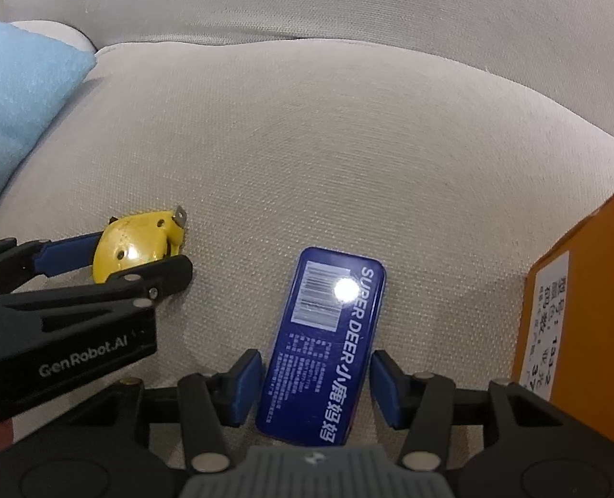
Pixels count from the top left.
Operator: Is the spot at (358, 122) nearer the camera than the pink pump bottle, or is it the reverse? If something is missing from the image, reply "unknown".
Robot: unknown
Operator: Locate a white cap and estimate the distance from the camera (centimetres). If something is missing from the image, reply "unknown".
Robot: unknown
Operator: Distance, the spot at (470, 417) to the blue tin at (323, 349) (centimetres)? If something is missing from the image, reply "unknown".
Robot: About 6.1 centimeters
